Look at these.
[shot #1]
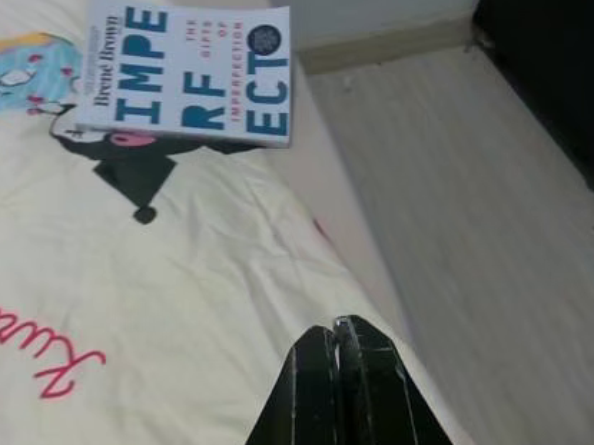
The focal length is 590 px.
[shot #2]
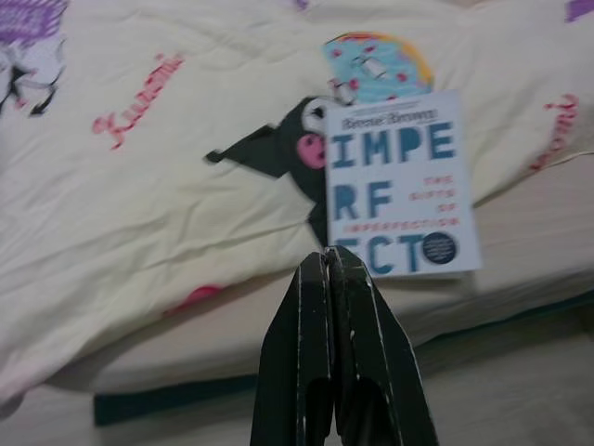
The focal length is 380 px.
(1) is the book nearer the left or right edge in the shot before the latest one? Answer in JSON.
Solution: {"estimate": "left"}
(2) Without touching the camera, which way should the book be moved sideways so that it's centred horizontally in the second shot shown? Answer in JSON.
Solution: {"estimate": "left"}
